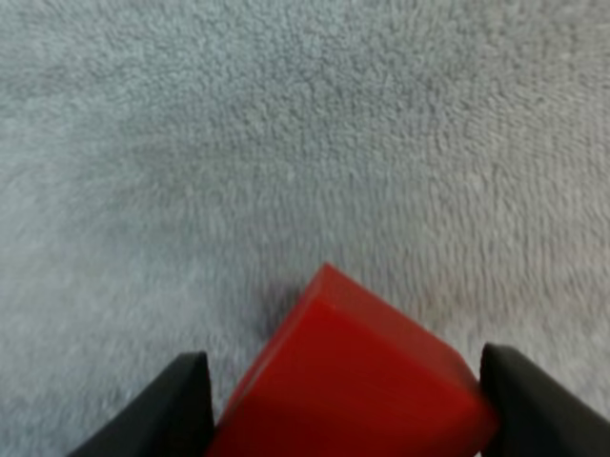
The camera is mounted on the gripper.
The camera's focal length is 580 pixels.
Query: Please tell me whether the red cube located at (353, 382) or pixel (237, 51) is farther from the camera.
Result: pixel (237, 51)
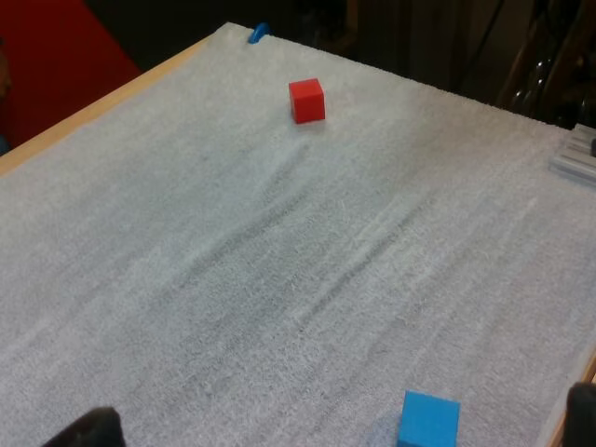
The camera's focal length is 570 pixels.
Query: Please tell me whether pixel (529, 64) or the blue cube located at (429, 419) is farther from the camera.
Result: pixel (529, 64)
